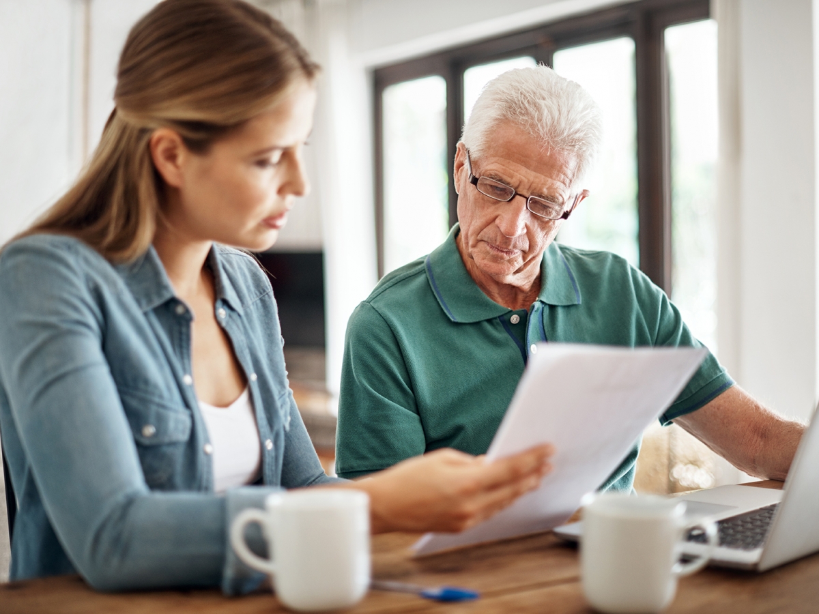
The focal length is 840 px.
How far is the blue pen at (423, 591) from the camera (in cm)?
75.6
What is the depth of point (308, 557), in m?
0.692
